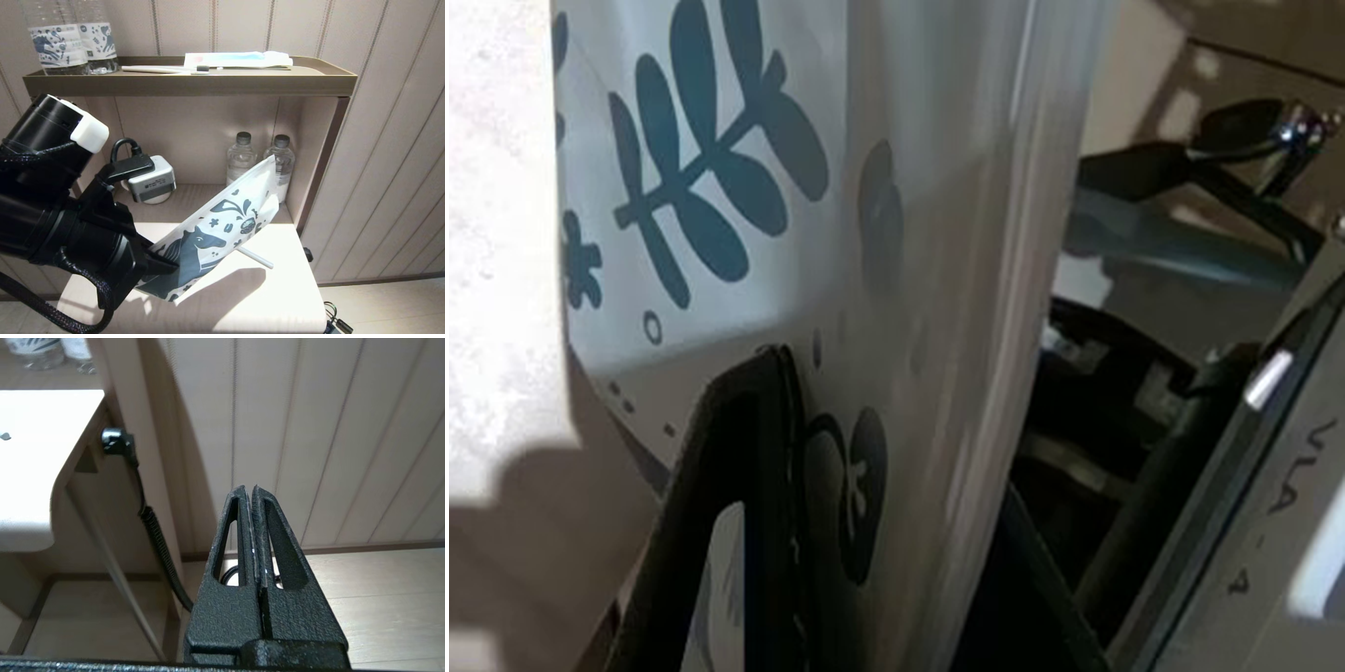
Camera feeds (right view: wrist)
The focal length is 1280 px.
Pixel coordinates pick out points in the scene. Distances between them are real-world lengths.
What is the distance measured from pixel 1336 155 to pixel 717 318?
447 mm

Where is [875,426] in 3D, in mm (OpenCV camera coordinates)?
(-2, 7, 98)

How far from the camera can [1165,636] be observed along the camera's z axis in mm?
418

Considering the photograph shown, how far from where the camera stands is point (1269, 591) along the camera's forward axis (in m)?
0.379

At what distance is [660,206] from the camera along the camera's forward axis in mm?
141

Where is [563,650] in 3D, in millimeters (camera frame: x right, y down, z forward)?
(-70, 67, 260)

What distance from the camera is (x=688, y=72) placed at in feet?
0.424

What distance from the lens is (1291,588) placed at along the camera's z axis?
1.216 feet

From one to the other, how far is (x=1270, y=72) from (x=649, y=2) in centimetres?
111.5

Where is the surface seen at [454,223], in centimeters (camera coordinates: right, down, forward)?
(-9.2, -2.3, 25.8)

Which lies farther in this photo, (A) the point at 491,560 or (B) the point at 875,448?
(A) the point at 491,560

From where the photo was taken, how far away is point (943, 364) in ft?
0.289

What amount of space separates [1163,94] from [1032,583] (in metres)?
1.094

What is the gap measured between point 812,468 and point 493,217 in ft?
0.570

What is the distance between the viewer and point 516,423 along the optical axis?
10.19 inches

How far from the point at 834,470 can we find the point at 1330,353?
1.159 ft

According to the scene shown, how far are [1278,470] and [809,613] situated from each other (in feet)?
1.124

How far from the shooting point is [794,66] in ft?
0.374

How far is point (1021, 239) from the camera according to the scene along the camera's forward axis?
8.3cm
